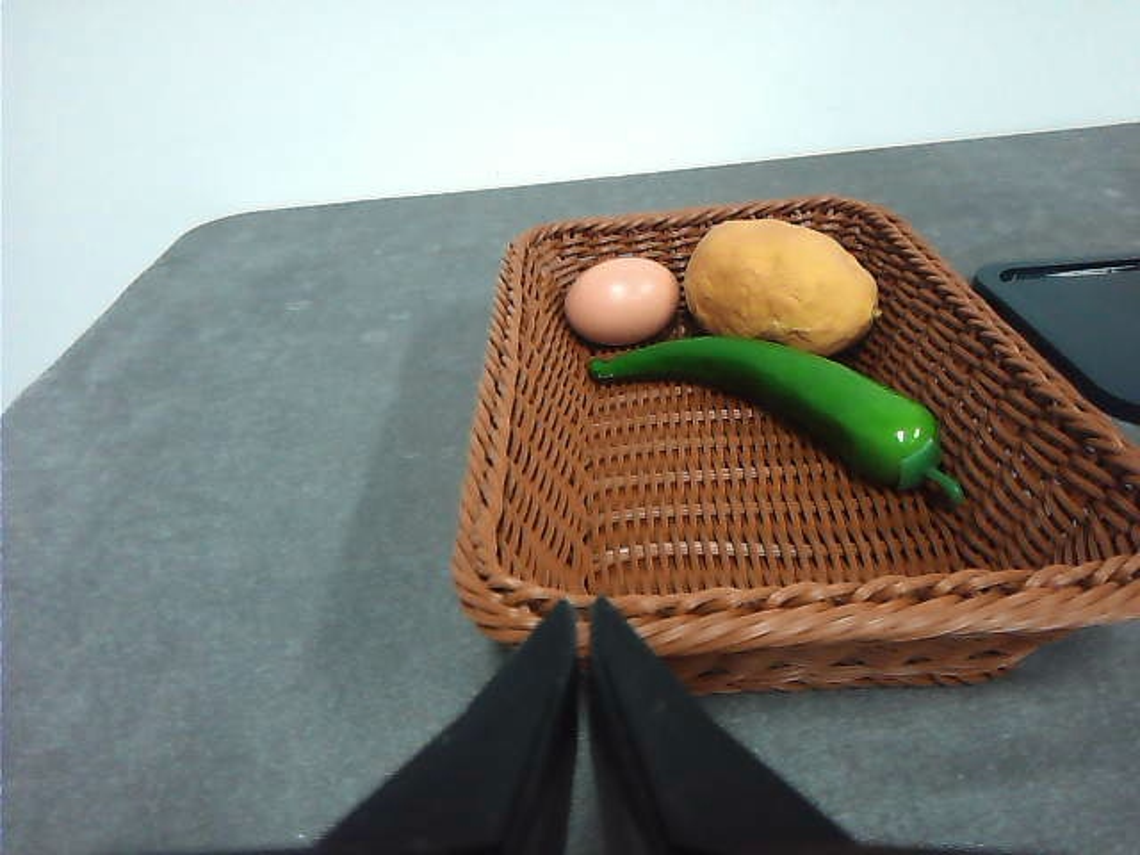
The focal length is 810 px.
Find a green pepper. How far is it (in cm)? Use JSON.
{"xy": [804, 392], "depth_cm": 31.9}
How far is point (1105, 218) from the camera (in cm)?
53.8
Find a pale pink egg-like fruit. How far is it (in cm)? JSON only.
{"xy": [624, 300], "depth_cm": 39.7}
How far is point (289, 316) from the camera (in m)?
0.508
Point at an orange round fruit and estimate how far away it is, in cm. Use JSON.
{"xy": [782, 285], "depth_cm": 35.8}
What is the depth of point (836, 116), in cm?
69.2
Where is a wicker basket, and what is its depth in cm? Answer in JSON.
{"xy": [533, 533], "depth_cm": 25.7}
